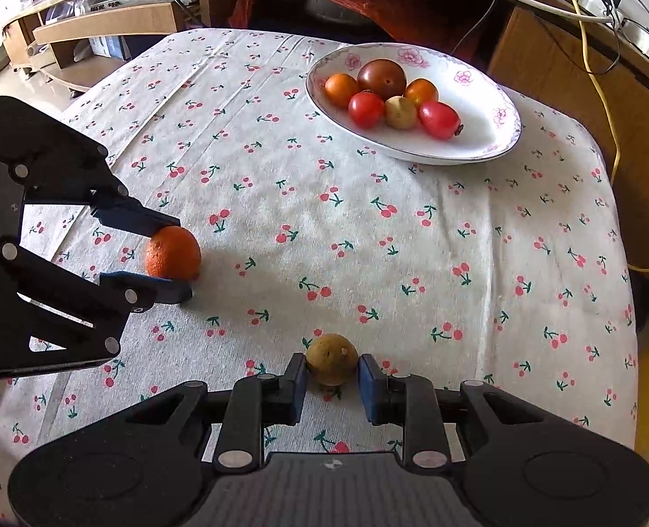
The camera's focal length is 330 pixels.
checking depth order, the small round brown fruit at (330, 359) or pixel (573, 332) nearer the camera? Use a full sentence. Measured from the camera, the closer of the small round brown fruit at (330, 359) and pixel (573, 332) is the small round brown fruit at (330, 359).
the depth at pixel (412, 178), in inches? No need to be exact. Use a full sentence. From where the picture was taken, pixel (412, 178) is about 9 inches away.
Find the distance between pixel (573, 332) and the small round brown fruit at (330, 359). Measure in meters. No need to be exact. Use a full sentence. The small round brown fruit at (330, 359) lies at a distance from pixel (573, 332) of about 0.17 meters.
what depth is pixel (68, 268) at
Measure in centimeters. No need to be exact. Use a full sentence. Pixel (68, 268) is at a depth of 19 centimeters.
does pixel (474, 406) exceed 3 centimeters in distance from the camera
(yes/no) Yes.
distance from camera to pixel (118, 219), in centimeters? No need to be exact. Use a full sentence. The range from the camera to pixel (118, 219) is 15 centimeters.
